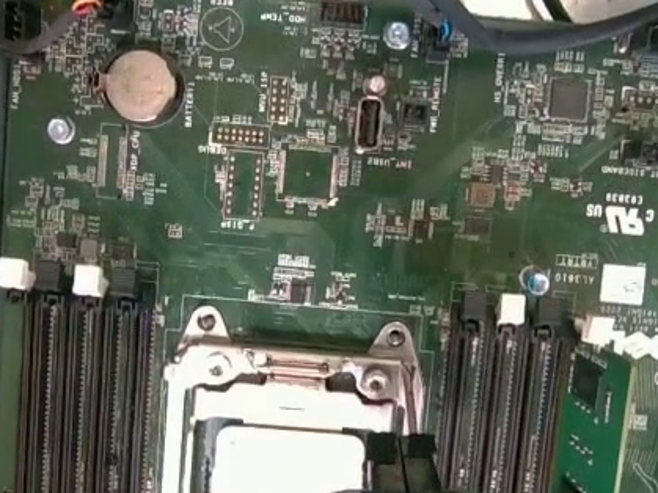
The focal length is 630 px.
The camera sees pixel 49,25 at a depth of 0.163 m.
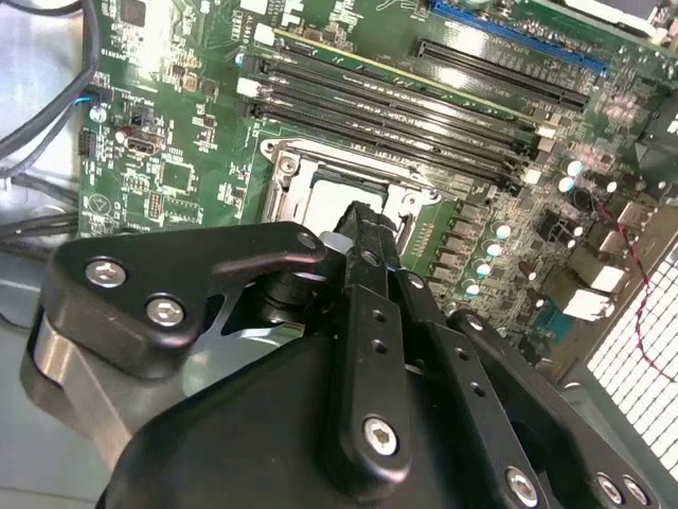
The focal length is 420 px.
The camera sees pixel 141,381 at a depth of 0.067 m.
